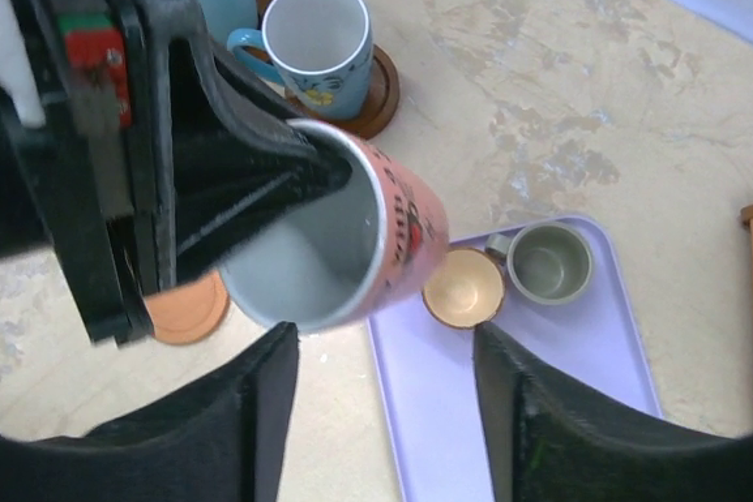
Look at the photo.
Q1. how far forward along the gripper's pointing direction is the lavender tray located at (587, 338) relative to the finger tips
A1. Roughly 152 mm.

Q2. sideways offset the lavender tray vs gripper
A2. 171 mm right.

